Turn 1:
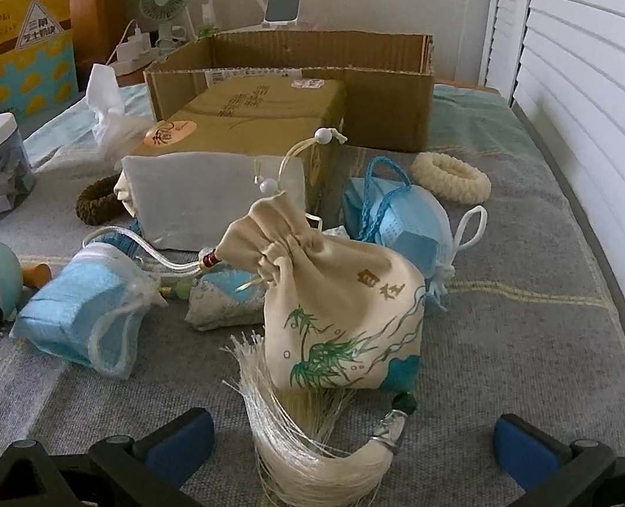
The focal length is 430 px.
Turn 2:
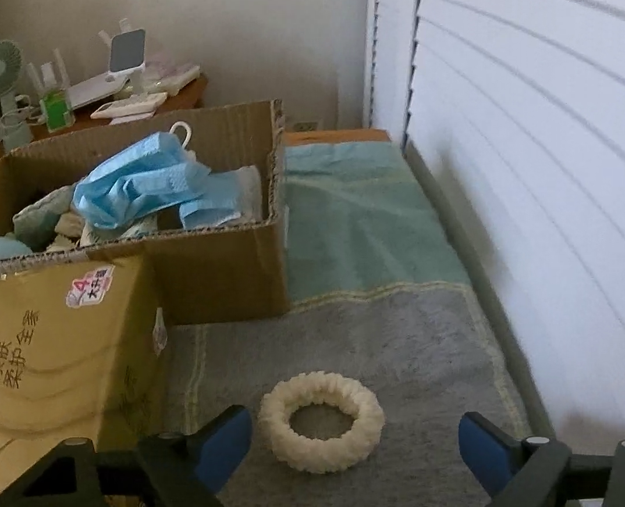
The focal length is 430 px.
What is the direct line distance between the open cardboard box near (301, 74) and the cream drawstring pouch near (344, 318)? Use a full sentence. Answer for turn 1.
The distance from the open cardboard box near (301, 74) to the cream drawstring pouch near (344, 318) is 208 mm.

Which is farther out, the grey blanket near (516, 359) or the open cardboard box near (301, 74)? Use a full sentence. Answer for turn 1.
From the camera's viewpoint, the farther of the grey blanket near (516, 359) and the open cardboard box near (301, 74) is the open cardboard box.

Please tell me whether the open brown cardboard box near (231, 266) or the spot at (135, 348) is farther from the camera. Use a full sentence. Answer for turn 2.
Of the open brown cardboard box near (231, 266) and the spot at (135, 348), the camera is farther from the open brown cardboard box near (231, 266).

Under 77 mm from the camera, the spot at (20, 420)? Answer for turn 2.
No.

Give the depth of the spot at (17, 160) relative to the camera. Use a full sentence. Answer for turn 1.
Along the camera's viewing axis, the spot at (17, 160) is 304 mm out.

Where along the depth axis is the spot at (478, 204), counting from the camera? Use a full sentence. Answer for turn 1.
The camera sees the spot at (478, 204) at a depth of 242 mm.

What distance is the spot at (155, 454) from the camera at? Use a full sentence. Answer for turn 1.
Measured from the camera, the spot at (155, 454) is 94 mm away.

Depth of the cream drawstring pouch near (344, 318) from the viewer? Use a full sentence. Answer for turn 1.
The cream drawstring pouch near (344, 318) has a depth from the camera of 145 mm.

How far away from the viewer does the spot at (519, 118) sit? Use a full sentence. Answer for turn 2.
Seen from the camera, the spot at (519, 118) lies at a depth of 198 mm.

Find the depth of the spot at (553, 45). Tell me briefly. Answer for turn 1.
The camera depth at the spot at (553, 45) is 344 mm.

